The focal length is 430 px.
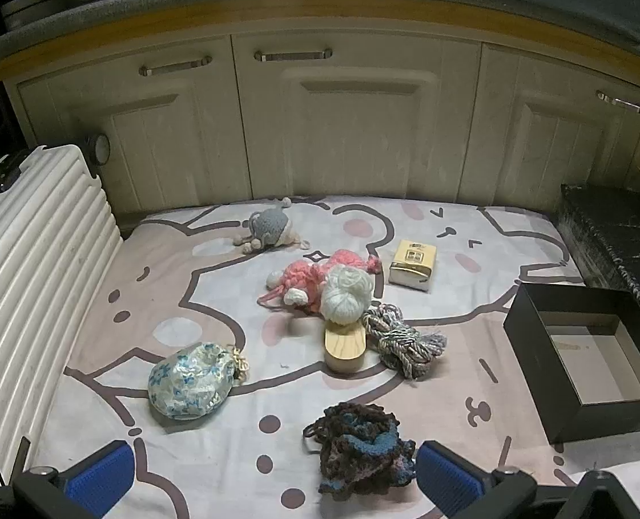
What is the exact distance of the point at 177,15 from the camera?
18.96 inches

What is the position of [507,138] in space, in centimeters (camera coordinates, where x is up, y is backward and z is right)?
(19.6, -59.4, 28.8)

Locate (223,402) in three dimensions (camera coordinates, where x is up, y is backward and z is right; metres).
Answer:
(-0.148, -0.416, -0.100)

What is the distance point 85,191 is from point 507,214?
2.206 ft

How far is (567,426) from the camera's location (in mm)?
345

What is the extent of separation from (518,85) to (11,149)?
0.848 metres

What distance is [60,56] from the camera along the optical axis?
514 mm

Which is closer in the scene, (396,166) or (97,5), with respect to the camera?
(97,5)

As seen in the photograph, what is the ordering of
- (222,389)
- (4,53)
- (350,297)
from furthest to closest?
(4,53), (350,297), (222,389)

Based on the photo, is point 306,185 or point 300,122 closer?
point 300,122

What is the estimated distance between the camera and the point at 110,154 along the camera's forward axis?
2.184ft

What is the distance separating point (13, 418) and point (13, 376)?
4.8 centimetres

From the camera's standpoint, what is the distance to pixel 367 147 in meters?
0.640

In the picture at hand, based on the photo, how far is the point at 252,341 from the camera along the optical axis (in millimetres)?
481

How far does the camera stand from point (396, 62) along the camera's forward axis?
21.25 inches

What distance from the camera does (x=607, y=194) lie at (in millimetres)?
610

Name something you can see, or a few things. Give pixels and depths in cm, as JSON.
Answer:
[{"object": "small yellow box", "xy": [413, 263], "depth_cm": 54.5}, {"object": "floral pouch", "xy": [193, 381], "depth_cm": 39.9}, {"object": "cartoon-print sheet", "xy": [218, 477], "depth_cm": 35.0}]

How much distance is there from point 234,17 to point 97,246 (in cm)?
39.0
